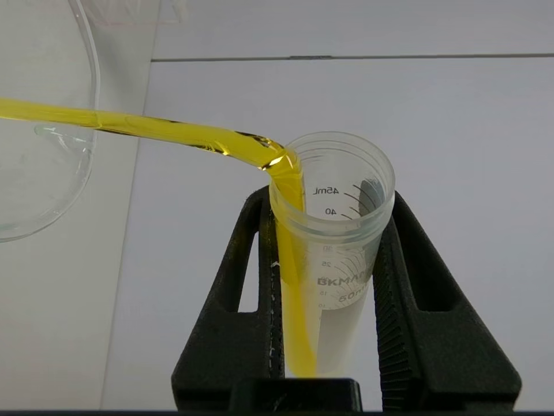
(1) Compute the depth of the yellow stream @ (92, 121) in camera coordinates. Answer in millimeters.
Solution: Roughly 299 mm from the viewpoint.
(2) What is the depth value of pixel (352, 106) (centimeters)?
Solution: Close to 37.6 cm.
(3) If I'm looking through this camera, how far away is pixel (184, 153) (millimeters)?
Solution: It's 377 mm away.
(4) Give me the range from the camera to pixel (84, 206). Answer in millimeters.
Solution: Maybe 296 mm.
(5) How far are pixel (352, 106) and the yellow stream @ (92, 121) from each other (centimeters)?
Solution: I get 23.5 cm.
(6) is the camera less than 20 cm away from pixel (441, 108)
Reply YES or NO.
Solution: NO
